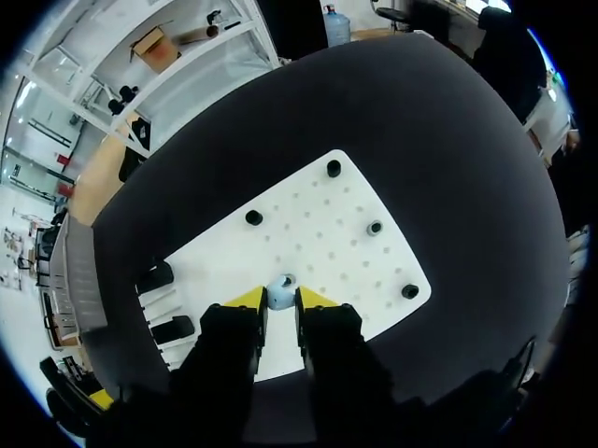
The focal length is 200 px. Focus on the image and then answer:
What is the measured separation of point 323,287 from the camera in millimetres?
148

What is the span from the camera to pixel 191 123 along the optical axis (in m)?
0.24

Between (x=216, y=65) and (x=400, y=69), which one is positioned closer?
(x=400, y=69)

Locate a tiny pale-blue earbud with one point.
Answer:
(279, 289)

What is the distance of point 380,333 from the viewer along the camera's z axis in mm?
131

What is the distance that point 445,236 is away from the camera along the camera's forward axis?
13.5 cm

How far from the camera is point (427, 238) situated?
0.14 m

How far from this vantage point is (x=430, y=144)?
0.16 m

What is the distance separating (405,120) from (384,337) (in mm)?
216

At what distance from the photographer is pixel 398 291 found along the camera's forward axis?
0.13 m

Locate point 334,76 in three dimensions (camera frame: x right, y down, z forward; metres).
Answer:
(0.061, -0.185, 0.204)

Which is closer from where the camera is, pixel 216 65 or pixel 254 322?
pixel 254 322

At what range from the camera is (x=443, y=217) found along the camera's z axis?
0.14 metres

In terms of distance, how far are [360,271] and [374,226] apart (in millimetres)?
37

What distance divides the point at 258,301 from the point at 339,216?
9.4 centimetres

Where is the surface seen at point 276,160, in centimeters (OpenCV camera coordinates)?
(-1.1, -5.7, 19.0)

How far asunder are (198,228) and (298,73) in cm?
23.8

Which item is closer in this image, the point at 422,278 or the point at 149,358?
the point at 422,278
